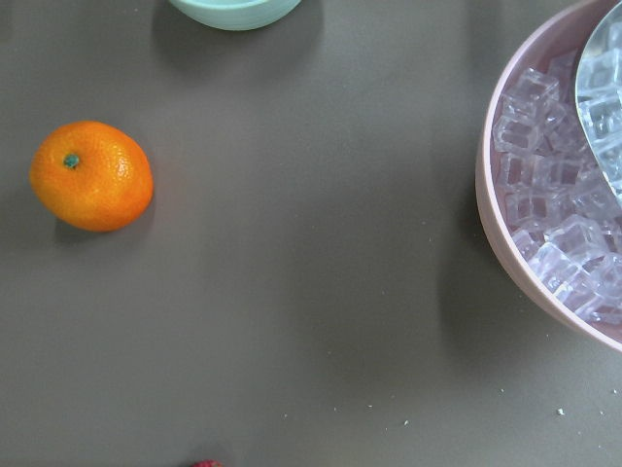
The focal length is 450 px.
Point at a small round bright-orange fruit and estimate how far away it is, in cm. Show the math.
Pixel: (92, 175)
Edge pixels: (64, 221), (122, 132)
Apparent span = √((122 - 64)² + (221 - 132)²) = 106 px
True span ≈ 6.8 cm
Depth = focal length × true span / apparent span = 450 × 6.8 / 106 = 28.9 cm
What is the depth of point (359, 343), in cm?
30.3
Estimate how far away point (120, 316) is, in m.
0.314
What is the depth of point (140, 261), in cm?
32.1
